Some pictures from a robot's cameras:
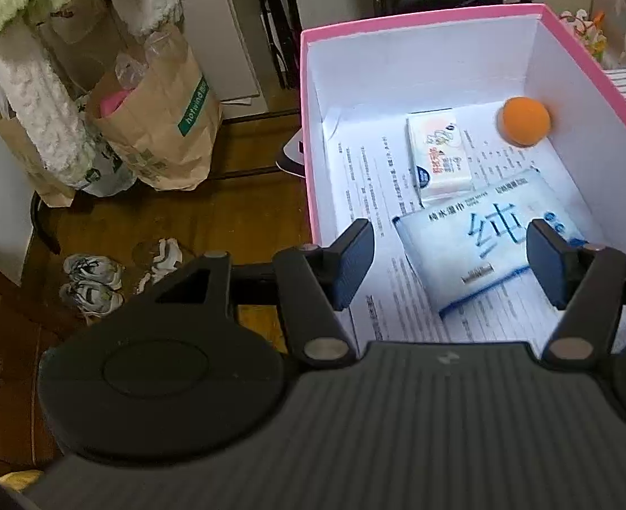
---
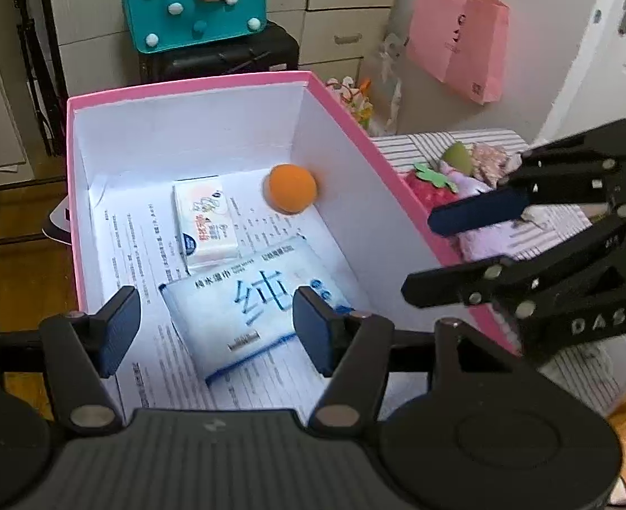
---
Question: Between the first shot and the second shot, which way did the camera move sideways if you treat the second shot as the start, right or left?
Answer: left

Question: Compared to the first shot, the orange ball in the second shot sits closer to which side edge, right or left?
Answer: left

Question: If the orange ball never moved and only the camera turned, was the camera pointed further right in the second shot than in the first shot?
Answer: yes

